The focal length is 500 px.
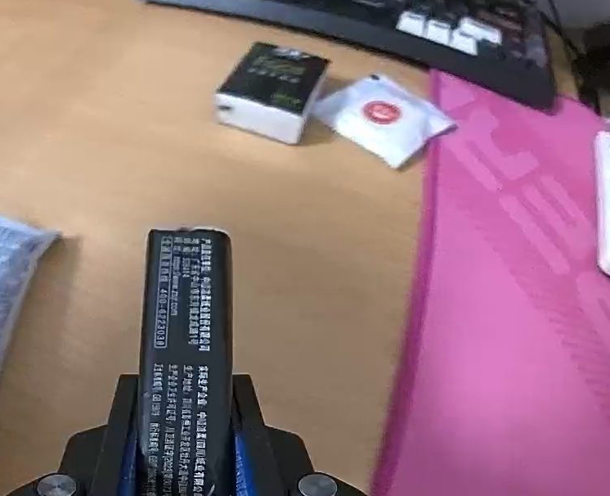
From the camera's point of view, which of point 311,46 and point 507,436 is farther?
point 311,46

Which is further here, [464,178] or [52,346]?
[464,178]

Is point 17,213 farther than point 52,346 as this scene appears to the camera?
Yes

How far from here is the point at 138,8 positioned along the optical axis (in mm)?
330

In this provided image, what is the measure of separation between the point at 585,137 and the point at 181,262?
0.317 metres

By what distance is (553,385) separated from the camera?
205 millimetres

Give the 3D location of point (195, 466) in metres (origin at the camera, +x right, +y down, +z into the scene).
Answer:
(-0.019, 0.042, 0.088)

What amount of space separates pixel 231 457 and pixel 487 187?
0.221 m

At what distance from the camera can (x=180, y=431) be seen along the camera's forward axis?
0.090 meters

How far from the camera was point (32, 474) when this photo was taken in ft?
0.489

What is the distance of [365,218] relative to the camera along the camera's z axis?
0.796 feet

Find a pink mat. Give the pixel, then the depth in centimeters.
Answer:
[582, 349], 21.8 centimeters

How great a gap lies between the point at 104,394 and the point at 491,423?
15.6 centimetres

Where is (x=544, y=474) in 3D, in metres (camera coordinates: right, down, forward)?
(0.107, 0.090, 0.180)

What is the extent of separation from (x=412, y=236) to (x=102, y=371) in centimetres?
15.3

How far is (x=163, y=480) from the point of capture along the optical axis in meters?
0.085

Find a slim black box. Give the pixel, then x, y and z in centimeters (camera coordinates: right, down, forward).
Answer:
(186, 358), at (-2.4, 2.2, 9.8)

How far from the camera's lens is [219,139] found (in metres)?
0.258

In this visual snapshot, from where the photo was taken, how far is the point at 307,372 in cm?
19.3
